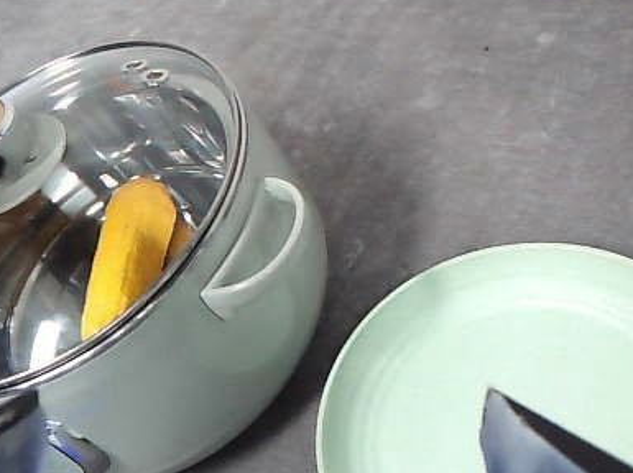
does the tool need to go right to center on the closed lid at (56, 219)
Answer:
No.
Sideways move to line up with the corn at (129, 257), please. In mm, please. Number only. Positive means left.
Answer:
80
Please say distance from gripper finger tip until the steamer at (171, 350). In mm, please. Number only.
Answer:
222
If the gripper were to line up with the plate at (556, 342), would it shift left or right?
Answer:
right
